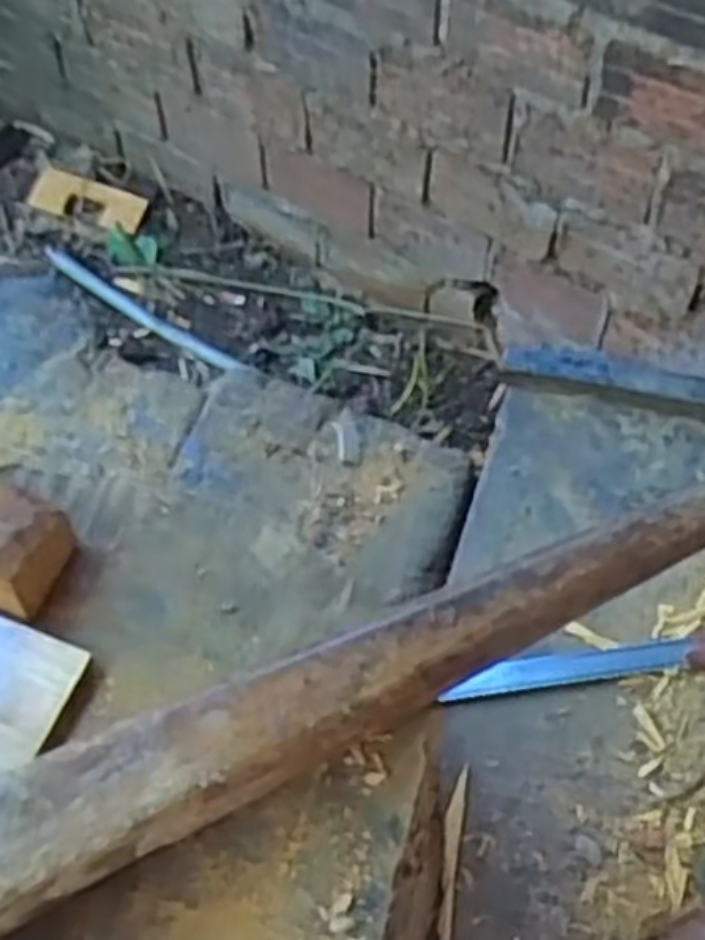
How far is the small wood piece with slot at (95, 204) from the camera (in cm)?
168.9
